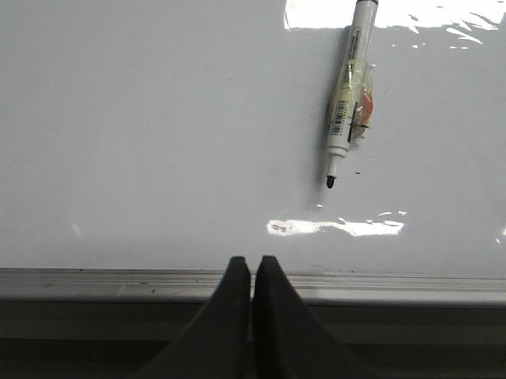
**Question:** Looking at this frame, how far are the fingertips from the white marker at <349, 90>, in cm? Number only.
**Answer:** 17.4

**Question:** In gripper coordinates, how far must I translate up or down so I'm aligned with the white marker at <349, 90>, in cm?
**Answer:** up by 3.4

